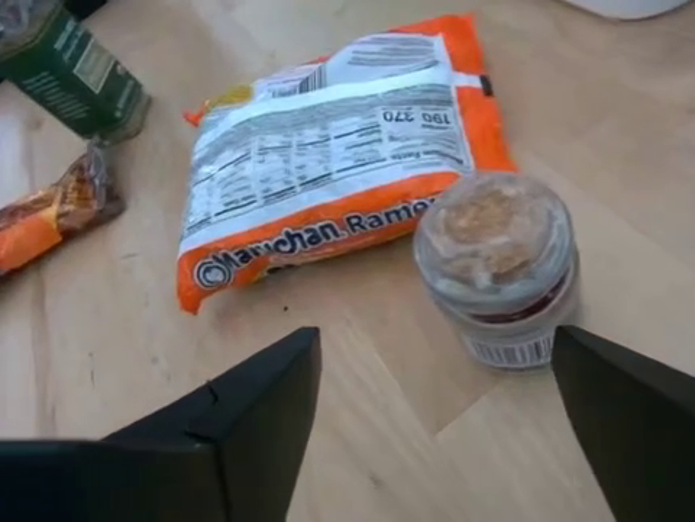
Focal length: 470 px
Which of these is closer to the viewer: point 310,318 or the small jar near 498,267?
The small jar near 498,267, I think.

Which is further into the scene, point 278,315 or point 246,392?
Probably point 278,315.

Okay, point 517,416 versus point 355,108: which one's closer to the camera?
That would be point 517,416.

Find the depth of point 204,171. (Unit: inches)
Its depth is about 7.9 in.

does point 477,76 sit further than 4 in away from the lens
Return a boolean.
true

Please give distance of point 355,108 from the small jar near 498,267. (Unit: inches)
roughly 4.4 in

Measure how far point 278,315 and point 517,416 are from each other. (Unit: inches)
About 4.0 in.

